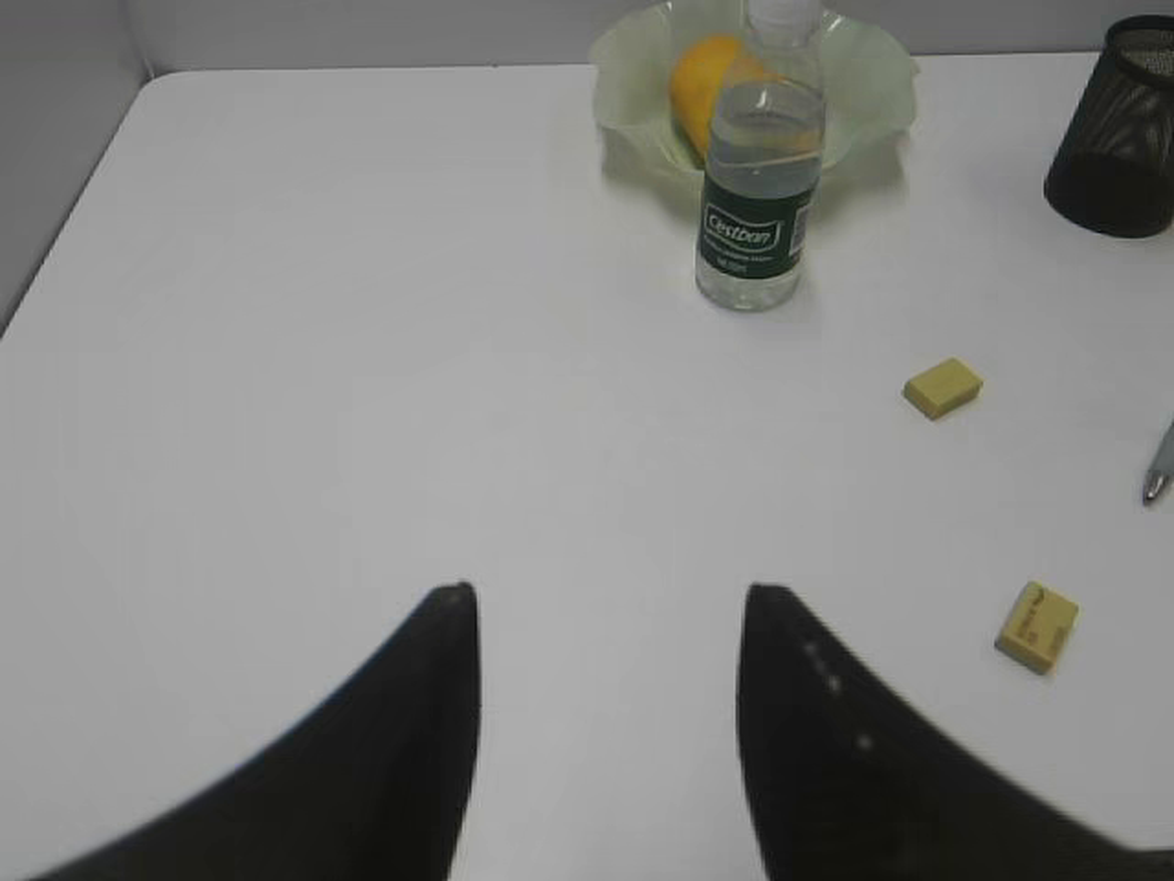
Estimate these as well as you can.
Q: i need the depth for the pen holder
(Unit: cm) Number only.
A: 52.8
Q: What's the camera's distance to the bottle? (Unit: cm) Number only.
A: 43.7
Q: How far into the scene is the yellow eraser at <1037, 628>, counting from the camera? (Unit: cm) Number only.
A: 36.6
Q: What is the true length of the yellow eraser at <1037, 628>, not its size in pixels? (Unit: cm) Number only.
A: 3.3
